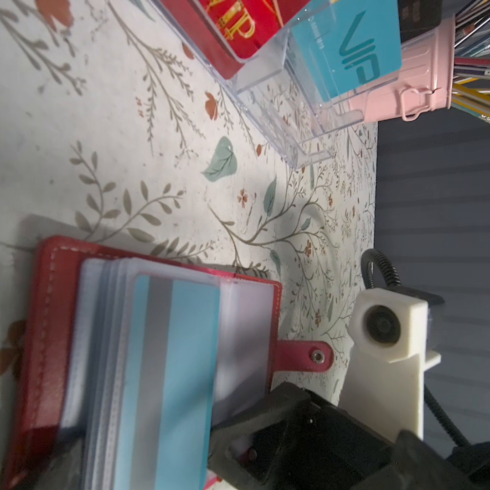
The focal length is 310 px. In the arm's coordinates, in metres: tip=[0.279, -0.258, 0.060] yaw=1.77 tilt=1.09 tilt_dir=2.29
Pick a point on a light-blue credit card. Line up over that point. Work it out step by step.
Light-blue credit card: pixel (180, 378)
Going straight down, the gripper lands at: (154, 423)
Error right in the image: about 0.015 m
Error up in the image: about 0.011 m
Image right, in the arm's axes = (cos(yaw), sin(yaw)) = (cos(1.77), sin(1.77)) = (-0.198, 0.980)
Image up, in the arm's axes = (-sin(yaw), cos(yaw)) = (-0.980, -0.198)
Move = error right * image right + error up * image up = 0.015 * (-0.198, 0.980) + 0.011 * (-0.980, -0.198) = (-0.014, 0.013) m
Goal = tip + move = (0.279, -0.258) + (-0.014, 0.013) = (0.265, -0.245) m
Distance to move = sqrt((-0.014)^2 + 0.013^2) = 0.019 m
Lined up before the move (within 0.02 m)? 0.019 < 0.02, so yes
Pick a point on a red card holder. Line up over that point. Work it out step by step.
Red card holder: pixel (48, 331)
Going straight down, the gripper lands at: (154, 423)
Error right in the image: about -0.033 m
Error up in the image: about 0.035 m
Image right, in the arm's axes = (cos(yaw), sin(yaw)) = (cos(1.77), sin(1.77)) = (-0.198, 0.980)
Image up, in the arm's axes = (-sin(yaw), cos(yaw)) = (-0.980, -0.198)
Move = error right * image right + error up * image up = -0.033 * (-0.198, 0.980) + 0.035 * (-0.980, -0.198) = (-0.028, -0.039) m
Goal = tip + move = (0.279, -0.258) + (-0.028, -0.039) = (0.251, -0.297) m
Distance to move = sqrt((-0.028)^2 + (-0.039)^2) = 0.048 m
Lined up before the move (within 0.02 m)? 0.048 >= 0.02, so no
